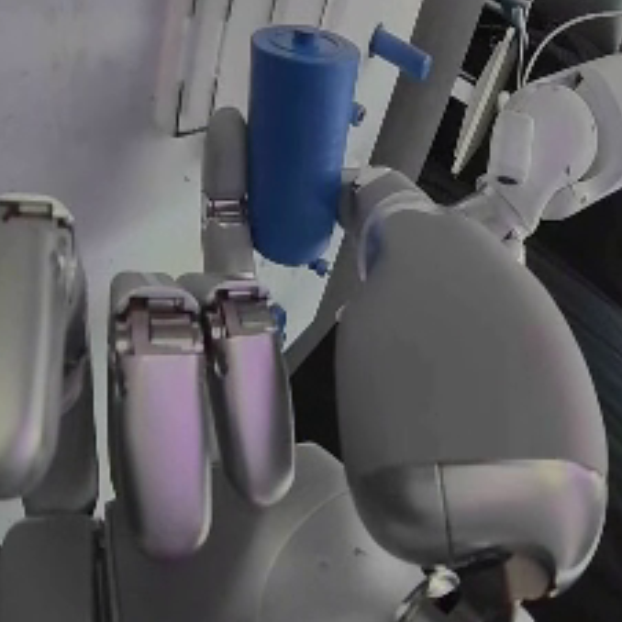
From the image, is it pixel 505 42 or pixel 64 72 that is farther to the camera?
pixel 505 42

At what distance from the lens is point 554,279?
2330mm

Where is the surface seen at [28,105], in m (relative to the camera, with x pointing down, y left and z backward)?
(-0.045, 0.082, -0.081)

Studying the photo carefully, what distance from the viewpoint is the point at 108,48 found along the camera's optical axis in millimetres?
93

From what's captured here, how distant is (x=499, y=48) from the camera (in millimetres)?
1199

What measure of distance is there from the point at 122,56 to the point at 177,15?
0.023 m

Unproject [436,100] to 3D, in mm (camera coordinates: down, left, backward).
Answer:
(-258, -200, -518)

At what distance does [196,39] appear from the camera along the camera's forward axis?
11.0 centimetres

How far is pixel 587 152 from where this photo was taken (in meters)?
0.271

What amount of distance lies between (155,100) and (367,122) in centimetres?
22.7

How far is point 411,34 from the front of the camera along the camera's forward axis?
0.300 meters

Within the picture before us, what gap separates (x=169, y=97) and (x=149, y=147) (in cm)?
2.1

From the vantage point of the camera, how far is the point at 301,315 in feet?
1.422

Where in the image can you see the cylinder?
(301, 141)

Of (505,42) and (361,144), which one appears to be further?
(505,42)

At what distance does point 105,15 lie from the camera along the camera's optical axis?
8.6cm

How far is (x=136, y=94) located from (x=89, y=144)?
0.022m

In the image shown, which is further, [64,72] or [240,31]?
[240,31]
